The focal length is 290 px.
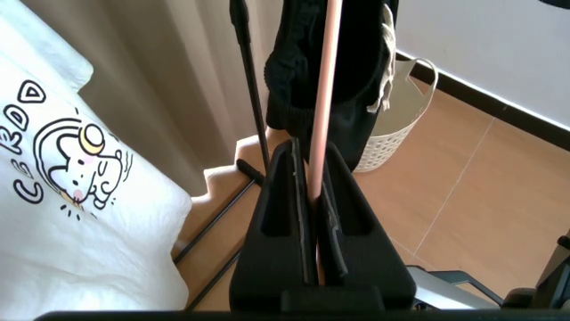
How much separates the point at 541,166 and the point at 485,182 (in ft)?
0.863

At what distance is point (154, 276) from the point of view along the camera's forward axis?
61.0 cm

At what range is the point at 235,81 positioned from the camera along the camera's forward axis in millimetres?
1037

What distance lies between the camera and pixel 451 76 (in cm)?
140.9

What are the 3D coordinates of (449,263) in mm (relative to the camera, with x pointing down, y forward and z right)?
(384, 1069, 617)

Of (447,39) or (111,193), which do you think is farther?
(447,39)

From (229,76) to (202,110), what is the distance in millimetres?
163

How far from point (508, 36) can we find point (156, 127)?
1338 mm

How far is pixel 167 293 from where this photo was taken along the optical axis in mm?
633

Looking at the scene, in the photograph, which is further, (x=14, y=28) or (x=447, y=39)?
(x=447, y=39)

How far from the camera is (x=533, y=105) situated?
4.089ft

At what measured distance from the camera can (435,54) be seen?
1.389m

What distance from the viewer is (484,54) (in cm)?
123.9

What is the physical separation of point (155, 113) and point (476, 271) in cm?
120.3

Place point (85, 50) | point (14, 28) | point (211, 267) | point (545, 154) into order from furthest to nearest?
point (545, 154), point (211, 267), point (85, 50), point (14, 28)

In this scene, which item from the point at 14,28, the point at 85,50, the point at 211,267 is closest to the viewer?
the point at 14,28

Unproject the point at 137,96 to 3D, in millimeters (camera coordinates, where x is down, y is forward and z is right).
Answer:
(-150, 690, -345)

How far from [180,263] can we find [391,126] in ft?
3.410

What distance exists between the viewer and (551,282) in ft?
0.839

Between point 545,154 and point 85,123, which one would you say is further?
point 545,154

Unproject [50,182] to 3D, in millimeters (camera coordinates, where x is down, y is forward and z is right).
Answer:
(32, 414, -334)

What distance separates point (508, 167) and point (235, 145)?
1.191m

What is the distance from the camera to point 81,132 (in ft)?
1.565
